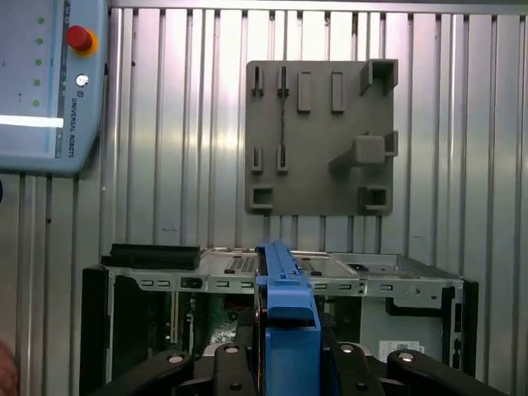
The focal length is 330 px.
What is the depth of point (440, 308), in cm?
29.7
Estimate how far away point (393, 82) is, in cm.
42.4
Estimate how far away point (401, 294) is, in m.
0.29
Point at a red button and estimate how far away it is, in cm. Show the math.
Pixel: (77, 36)
Edges: (66, 38), (91, 38)
Span in pixels = 91 - 66 = 25 px
Physical span ≈ 3.0 cm
Distance = focal length * physical span / span in pixels = 330 * 3.0 / 25 = 39.6 cm
